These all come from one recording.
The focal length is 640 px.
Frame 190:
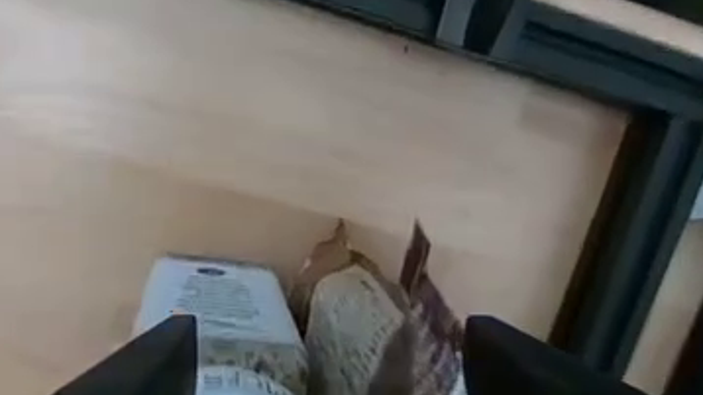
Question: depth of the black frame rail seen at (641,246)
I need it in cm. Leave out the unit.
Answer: 22.6

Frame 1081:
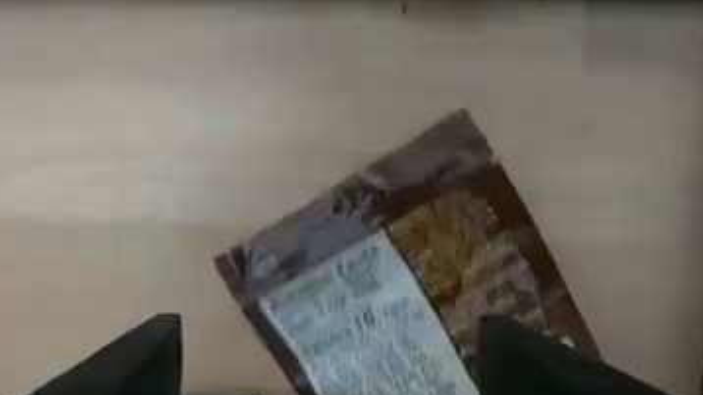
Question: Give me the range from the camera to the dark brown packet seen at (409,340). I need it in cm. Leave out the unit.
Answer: 17.5

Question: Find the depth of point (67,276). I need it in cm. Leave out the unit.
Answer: 17.7

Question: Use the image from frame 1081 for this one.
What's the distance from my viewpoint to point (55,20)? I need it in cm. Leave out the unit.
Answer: 16.9

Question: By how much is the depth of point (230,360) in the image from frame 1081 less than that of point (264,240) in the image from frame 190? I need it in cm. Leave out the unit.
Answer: 3.4

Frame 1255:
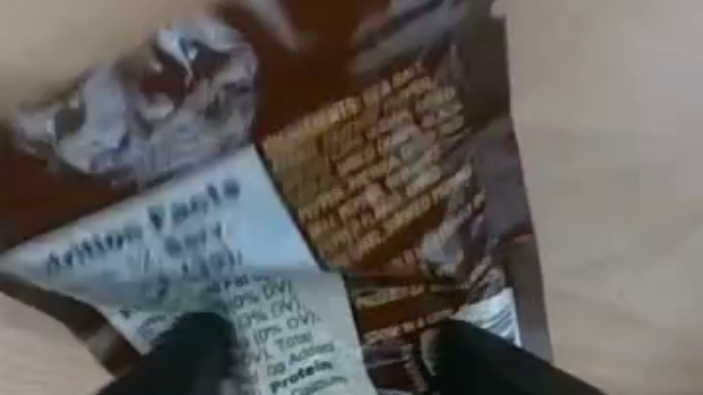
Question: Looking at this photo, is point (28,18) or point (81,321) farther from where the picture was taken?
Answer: point (81,321)

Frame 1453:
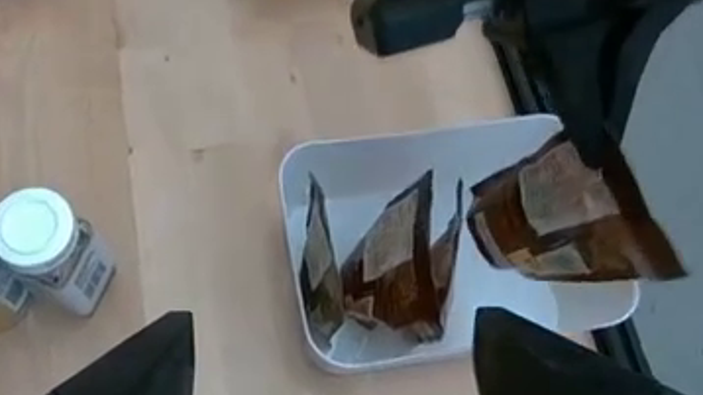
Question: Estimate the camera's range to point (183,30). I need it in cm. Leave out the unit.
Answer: 50.6

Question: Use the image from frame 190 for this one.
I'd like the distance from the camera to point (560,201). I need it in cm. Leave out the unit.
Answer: 23.4

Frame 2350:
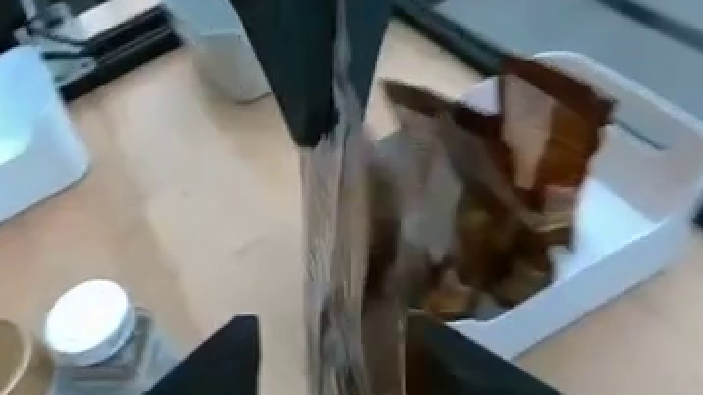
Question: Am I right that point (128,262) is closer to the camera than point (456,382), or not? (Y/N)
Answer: N

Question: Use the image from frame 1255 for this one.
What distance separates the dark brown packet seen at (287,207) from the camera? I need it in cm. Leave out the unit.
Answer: 8.6

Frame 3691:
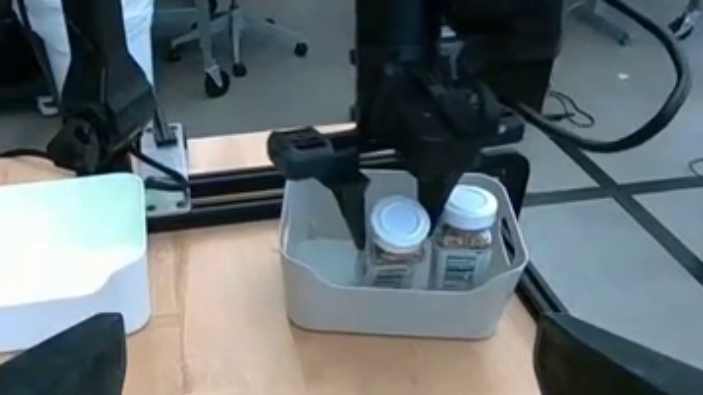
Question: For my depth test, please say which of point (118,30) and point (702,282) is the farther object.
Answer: point (702,282)

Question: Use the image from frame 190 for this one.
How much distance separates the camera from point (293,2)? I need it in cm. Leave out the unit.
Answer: 20.3

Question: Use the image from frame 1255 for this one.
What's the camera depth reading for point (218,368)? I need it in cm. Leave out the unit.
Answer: 8.6

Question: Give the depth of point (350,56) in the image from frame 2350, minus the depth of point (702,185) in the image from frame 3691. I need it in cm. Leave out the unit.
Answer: -226.4

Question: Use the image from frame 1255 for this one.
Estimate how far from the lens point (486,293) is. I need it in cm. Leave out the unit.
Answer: 9.9

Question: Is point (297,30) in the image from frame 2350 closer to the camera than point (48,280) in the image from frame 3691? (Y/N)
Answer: Y

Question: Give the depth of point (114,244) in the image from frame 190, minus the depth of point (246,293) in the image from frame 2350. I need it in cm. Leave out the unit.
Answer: -23.7

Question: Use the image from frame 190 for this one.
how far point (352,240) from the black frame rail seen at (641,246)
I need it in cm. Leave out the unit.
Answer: 9.7

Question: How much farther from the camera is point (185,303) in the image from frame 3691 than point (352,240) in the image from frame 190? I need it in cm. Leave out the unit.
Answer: 33.4

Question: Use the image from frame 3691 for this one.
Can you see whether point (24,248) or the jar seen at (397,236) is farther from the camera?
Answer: point (24,248)

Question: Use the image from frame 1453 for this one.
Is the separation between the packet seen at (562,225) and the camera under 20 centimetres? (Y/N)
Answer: N

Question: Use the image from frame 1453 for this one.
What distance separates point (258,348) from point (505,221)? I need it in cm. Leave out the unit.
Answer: 18.4

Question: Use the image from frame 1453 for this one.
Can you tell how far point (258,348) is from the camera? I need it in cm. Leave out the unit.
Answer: 41.5

